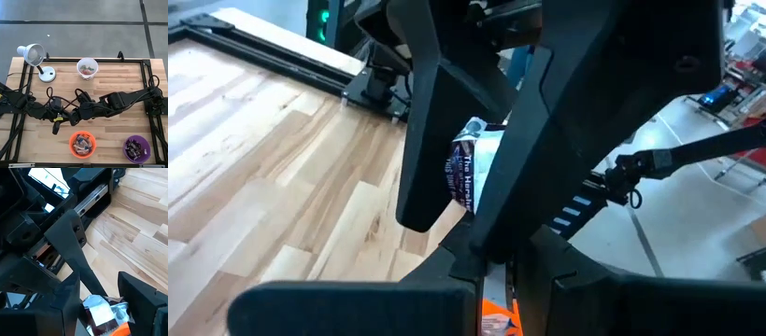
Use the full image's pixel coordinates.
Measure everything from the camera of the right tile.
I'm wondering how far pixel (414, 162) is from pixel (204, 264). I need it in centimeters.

37.2cm

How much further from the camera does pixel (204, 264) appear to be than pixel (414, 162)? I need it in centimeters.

23.1cm

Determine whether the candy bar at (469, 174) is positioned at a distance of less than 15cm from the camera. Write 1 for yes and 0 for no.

1

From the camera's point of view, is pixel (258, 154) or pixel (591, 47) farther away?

Pixel (258, 154)

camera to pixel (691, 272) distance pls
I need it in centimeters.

230.1cm

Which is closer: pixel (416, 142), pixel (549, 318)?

Pixel (549, 318)

